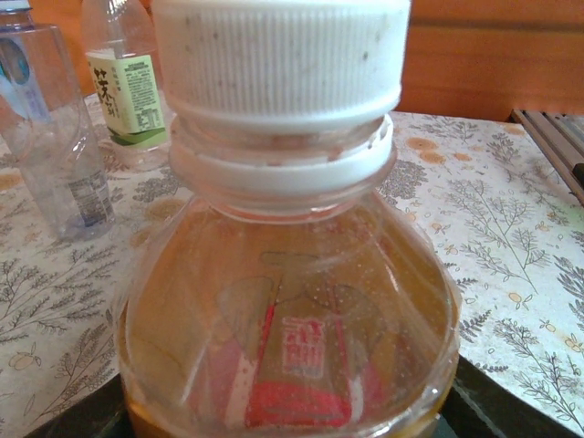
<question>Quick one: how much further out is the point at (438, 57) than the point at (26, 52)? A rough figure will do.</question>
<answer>339 millimeters.</answer>
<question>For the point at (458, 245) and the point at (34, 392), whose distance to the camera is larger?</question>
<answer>The point at (458, 245).</answer>
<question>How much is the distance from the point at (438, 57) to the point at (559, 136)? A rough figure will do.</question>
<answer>209 millimeters.</answer>
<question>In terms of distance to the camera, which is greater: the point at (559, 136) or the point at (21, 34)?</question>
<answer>The point at (559, 136).</answer>
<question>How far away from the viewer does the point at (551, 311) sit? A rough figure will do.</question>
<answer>238 millimeters.</answer>
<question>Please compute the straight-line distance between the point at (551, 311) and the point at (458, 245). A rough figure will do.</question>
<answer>78 millimeters.</answer>
